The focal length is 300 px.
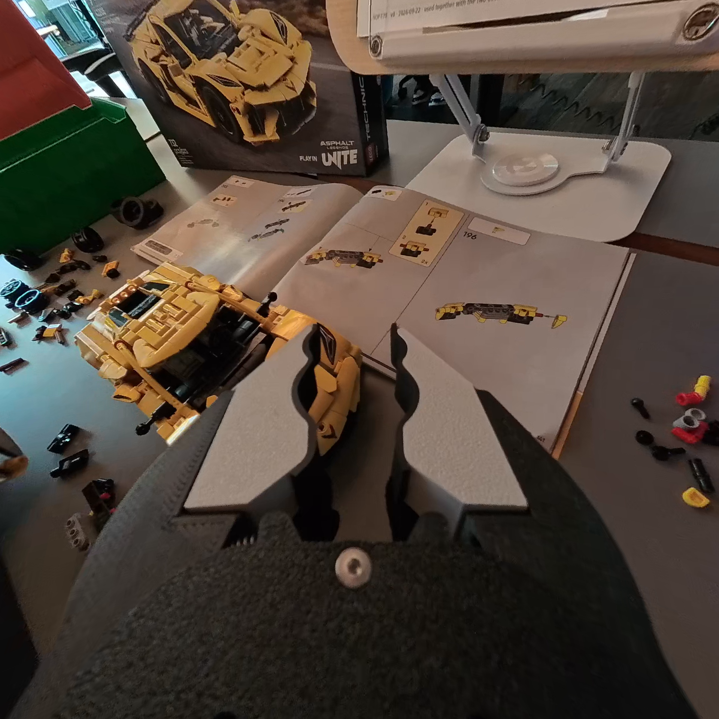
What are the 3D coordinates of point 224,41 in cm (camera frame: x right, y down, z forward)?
(-15.3, -36.2, 34.4)

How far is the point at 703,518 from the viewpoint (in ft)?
0.487

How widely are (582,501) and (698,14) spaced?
0.226 m

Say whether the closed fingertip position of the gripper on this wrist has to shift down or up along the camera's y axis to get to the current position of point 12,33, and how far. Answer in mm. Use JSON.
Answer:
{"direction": "up", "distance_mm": 737}

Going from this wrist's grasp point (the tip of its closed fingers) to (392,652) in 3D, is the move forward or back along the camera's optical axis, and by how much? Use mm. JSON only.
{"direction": "back", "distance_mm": 111}

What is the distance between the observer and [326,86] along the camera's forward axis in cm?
33.0

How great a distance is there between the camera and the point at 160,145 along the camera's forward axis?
64.3 cm

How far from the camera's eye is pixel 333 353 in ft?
0.675

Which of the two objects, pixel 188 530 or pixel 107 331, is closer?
pixel 188 530

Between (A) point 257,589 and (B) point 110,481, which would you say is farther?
(B) point 110,481

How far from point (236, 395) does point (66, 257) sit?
0.550 metres

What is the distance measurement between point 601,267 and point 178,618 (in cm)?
31.4

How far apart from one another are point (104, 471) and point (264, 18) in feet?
1.491

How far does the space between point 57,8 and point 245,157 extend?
5.193m

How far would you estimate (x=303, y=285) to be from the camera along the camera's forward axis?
28.4cm

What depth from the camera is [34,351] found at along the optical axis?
1.125ft

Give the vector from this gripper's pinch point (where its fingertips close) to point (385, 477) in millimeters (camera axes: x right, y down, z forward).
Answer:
(17, 90, 38)

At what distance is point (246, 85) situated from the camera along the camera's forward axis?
372mm

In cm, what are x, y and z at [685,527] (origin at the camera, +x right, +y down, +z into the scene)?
(16.0, 8.3, 14.8)

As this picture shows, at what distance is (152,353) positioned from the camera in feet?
0.649

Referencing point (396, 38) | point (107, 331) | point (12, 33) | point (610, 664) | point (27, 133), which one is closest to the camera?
point (610, 664)

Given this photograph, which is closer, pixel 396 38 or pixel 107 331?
pixel 396 38

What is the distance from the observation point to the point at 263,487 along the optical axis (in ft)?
0.216

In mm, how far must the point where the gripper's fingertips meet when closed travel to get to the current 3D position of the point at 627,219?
274

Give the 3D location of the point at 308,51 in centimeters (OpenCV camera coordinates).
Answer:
(-5.3, -32.0, 31.3)

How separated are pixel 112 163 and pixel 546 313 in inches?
25.40

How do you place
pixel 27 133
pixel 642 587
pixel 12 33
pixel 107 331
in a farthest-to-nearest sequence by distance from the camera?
pixel 12 33
pixel 27 133
pixel 107 331
pixel 642 587
